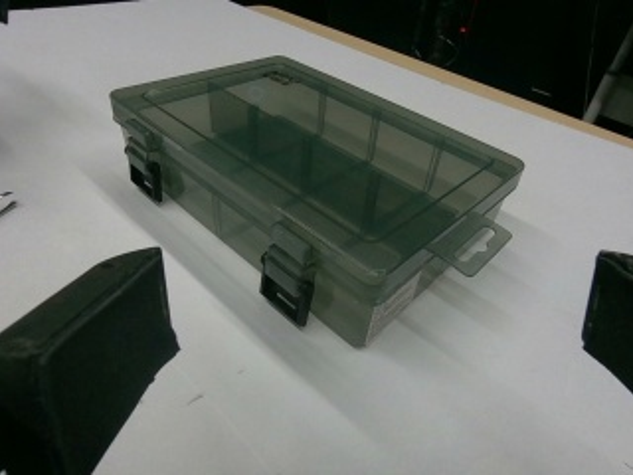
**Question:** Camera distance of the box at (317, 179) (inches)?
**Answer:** 9.9 inches

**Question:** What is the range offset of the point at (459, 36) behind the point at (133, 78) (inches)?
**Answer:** 58.2 inches

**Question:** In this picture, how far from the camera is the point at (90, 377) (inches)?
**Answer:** 2.5 inches

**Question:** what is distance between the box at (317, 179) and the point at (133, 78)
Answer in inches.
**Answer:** 9.3 inches

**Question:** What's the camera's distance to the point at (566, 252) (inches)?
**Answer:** 9.5 inches

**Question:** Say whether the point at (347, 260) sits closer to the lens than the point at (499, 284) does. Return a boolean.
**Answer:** true

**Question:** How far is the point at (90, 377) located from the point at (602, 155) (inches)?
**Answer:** 15.4 inches

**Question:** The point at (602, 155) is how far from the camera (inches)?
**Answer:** 13.3 inches

